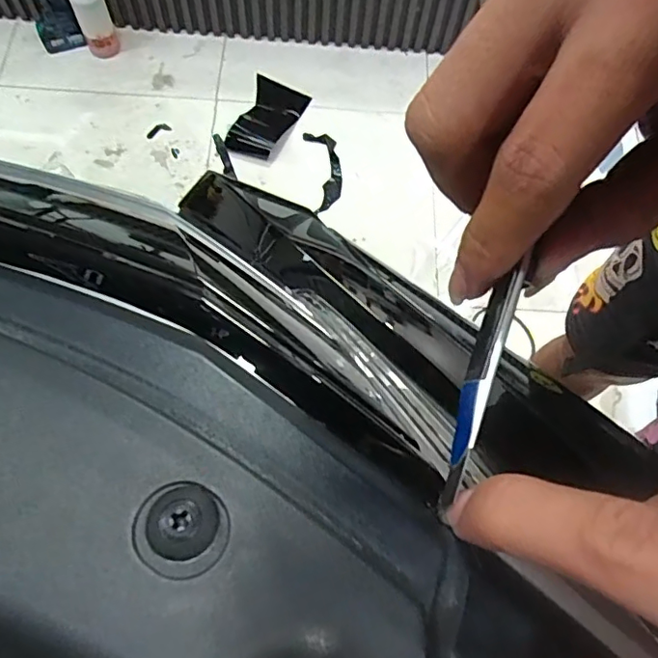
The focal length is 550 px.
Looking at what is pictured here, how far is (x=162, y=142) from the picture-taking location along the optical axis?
148.2 cm

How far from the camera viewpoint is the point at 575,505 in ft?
0.385

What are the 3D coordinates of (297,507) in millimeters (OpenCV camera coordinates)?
(-8, 45, 138)

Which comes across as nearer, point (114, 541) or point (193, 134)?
point (114, 541)

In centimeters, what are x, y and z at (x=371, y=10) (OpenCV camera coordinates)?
(11.8, -87.4, 154.0)

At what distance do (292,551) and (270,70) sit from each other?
1685mm

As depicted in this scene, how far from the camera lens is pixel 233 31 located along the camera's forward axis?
1.620 m

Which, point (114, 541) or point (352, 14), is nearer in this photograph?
point (114, 541)

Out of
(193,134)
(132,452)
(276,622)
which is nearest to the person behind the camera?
(276,622)

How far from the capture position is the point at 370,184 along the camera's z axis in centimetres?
148.3

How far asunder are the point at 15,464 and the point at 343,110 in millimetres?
1574

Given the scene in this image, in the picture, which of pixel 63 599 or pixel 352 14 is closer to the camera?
pixel 63 599

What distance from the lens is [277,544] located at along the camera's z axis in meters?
0.131

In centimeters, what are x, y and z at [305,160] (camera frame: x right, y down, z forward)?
(-6.3, -45.0, 149.5)

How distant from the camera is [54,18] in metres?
1.529

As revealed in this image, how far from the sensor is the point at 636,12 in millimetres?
111

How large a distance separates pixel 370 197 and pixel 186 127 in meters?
0.529

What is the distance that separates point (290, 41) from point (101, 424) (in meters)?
1.720

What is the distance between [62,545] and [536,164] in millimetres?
144

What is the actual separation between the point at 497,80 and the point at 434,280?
4.200 feet

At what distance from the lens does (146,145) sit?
4.842 feet

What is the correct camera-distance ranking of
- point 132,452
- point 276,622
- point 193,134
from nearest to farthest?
point 276,622 < point 132,452 < point 193,134

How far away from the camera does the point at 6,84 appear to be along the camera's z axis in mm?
1526
